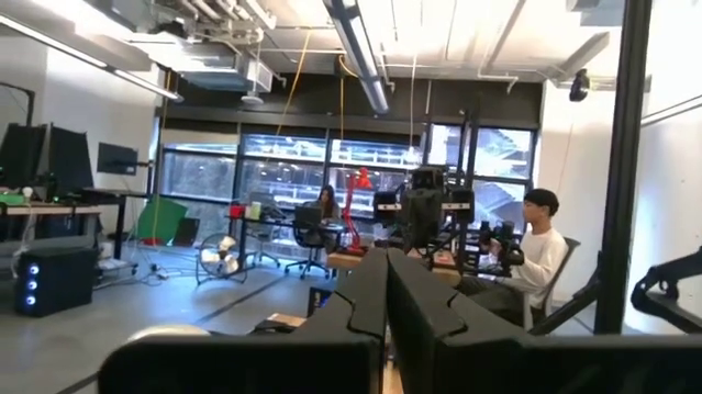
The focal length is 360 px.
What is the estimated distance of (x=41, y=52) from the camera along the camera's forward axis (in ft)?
14.220

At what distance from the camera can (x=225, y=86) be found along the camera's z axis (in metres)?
5.483

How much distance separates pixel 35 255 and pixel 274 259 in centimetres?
275.8

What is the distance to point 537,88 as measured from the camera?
16.867 feet

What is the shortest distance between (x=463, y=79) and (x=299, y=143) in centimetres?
268.8

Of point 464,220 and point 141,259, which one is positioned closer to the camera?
point 464,220

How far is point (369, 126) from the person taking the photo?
552.7 cm

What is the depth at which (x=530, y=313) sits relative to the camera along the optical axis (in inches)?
90.52

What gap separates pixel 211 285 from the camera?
4118 mm

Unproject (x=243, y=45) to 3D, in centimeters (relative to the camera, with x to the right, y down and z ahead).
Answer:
(-144.8, -203.7, 479.6)

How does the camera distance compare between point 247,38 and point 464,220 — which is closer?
point 464,220

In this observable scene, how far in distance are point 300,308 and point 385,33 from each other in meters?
3.420

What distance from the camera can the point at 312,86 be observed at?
5.742m

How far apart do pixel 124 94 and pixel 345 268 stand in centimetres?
494.6

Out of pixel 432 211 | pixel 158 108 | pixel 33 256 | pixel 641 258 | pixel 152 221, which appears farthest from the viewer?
pixel 158 108

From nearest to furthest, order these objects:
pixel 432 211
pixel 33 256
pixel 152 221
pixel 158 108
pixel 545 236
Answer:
pixel 432 211 → pixel 545 236 → pixel 33 256 → pixel 152 221 → pixel 158 108

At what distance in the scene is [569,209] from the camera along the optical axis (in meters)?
4.501

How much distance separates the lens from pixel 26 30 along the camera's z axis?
12.533ft

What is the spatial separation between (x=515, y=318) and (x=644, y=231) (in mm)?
2946

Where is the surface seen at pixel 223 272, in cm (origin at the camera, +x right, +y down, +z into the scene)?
(-159.9, 95.2, 445.7)

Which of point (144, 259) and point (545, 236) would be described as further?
point (144, 259)

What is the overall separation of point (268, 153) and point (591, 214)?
462.8 cm

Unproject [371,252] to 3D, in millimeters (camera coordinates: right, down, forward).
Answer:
(6, 16, 101)
